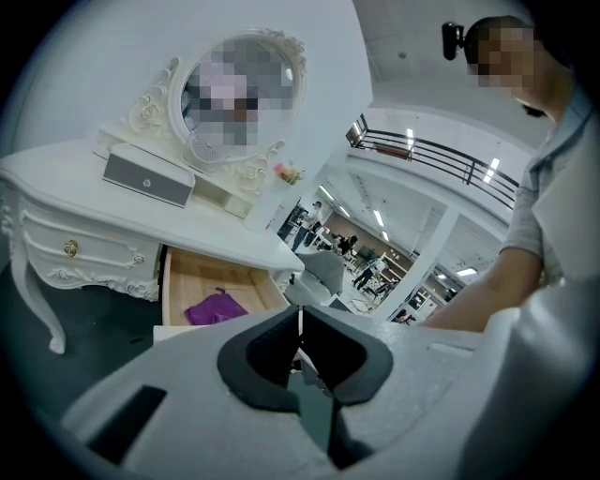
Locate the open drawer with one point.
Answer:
[173, 281]
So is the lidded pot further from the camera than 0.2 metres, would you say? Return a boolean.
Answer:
not in frame
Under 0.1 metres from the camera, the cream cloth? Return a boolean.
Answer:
cream cloth not visible
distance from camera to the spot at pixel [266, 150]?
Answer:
around 0.613 metres
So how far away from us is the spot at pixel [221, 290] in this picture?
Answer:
around 0.375 metres
